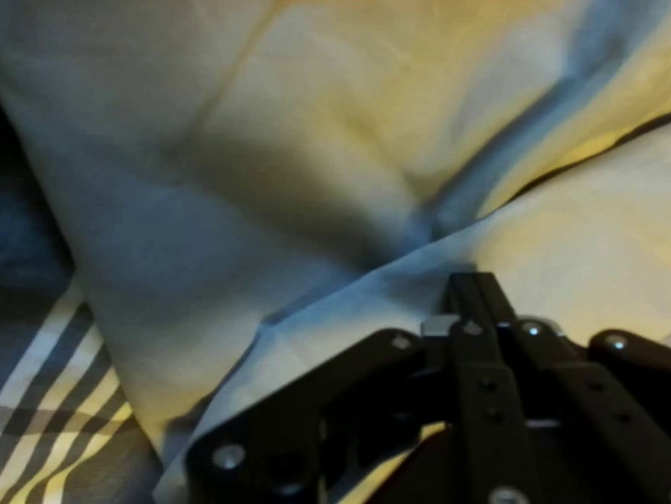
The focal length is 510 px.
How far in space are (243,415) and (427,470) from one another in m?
0.035

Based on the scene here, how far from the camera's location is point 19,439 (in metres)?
0.159

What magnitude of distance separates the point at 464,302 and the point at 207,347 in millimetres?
75

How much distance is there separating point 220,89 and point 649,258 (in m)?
0.161

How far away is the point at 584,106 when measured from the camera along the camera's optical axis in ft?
0.505

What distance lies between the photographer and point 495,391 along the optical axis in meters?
0.093

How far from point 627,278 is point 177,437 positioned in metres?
0.167

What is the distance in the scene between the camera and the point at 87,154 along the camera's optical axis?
12.0cm

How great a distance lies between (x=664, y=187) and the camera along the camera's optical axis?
0.572ft

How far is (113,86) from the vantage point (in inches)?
4.53

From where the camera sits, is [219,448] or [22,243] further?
[22,243]

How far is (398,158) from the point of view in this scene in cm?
15.4

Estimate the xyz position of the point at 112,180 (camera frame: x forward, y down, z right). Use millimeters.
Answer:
(125, -17, -52)

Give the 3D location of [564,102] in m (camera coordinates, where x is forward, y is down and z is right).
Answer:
(0.155, -0.047, 0.072)

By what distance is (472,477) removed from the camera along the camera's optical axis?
7.1cm

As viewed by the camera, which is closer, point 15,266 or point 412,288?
point 15,266

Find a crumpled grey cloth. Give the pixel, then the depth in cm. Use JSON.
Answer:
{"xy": [204, 231], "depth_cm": 13.9}

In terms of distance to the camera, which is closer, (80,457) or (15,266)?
(15,266)
